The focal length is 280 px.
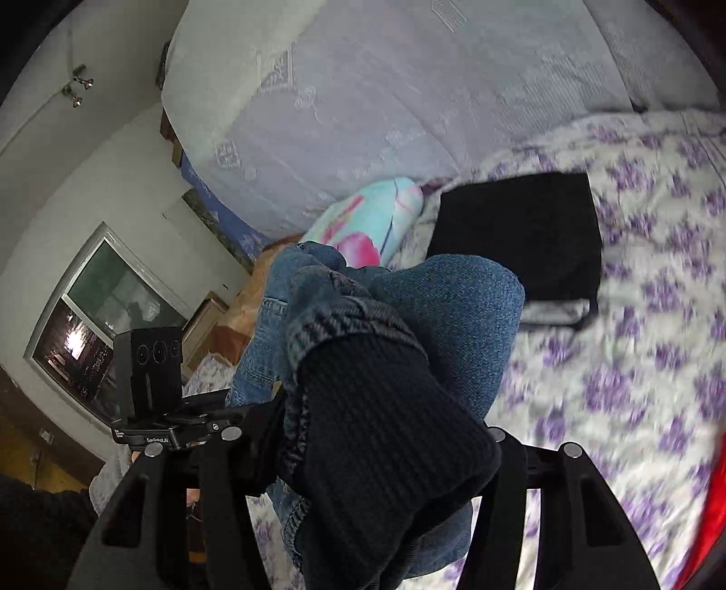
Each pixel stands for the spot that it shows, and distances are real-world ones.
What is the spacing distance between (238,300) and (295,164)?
573 mm

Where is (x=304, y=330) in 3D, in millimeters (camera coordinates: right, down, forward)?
(-18, 6, 80)

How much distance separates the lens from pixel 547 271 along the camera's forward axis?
0.23 meters

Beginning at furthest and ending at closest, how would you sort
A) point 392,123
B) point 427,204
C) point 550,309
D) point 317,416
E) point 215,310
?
point 215,310 > point 427,204 > point 392,123 > point 550,309 > point 317,416

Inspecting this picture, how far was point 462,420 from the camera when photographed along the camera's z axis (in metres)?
0.06

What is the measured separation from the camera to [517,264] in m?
0.26

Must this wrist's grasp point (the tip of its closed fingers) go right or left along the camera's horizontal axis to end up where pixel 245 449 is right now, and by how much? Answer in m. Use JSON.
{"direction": "left", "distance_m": 0.037}

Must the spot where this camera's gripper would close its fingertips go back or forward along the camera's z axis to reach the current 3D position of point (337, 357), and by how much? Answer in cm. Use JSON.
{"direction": "back", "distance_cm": 5.5}

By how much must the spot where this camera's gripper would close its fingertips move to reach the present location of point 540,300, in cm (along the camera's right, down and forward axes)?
(18.2, -4.5, 12.0)

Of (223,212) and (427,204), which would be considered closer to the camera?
(427,204)

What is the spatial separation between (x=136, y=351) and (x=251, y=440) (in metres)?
0.19

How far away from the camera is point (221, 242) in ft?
5.69

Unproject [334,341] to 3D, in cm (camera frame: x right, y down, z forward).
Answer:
(-0.9, 0.9, 7.7)

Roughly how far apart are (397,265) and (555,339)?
15.93 inches

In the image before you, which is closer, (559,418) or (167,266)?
(559,418)

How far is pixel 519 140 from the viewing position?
1.308ft

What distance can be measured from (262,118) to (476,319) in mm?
913

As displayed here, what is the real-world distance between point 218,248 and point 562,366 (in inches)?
78.65

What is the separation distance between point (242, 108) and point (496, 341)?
970mm

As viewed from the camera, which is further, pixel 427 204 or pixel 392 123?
pixel 427 204

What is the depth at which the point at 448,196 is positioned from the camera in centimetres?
42.2

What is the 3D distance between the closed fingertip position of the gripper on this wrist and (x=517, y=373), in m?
0.26

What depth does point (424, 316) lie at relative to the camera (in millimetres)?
91

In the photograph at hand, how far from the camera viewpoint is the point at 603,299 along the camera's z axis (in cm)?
26.4

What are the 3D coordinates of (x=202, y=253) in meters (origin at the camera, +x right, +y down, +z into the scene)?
(-1.122, -0.380, 1.663)

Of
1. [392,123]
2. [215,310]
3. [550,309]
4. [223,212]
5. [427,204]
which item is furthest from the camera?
[215,310]

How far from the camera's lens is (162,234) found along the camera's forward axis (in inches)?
57.64
